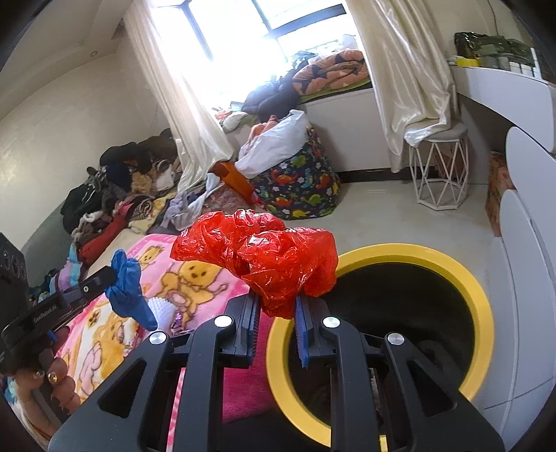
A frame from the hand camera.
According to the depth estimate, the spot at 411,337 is 0.31 metres from the camera.
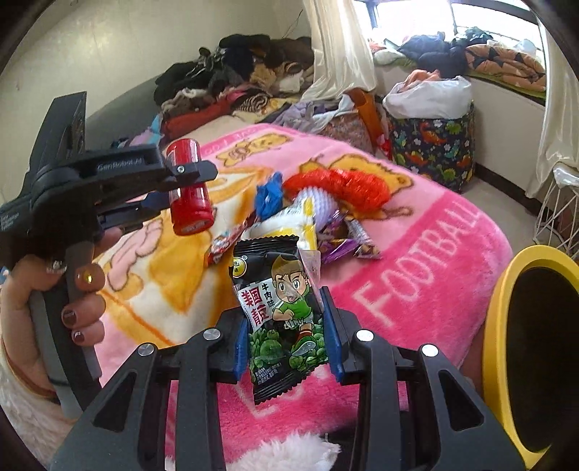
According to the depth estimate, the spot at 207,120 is 1.32 metres from the camera.
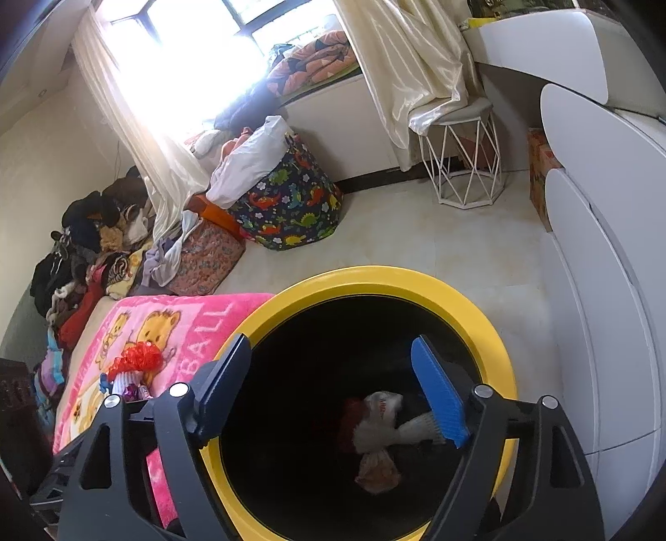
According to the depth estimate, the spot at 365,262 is 1.04 metres from the camera.
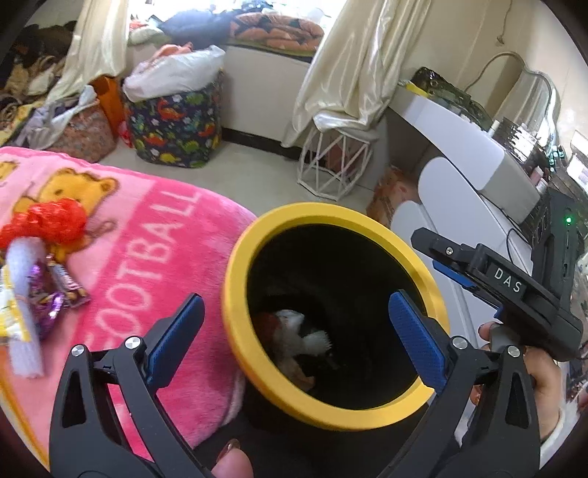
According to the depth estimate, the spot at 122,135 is 1.06 metres from the camera.
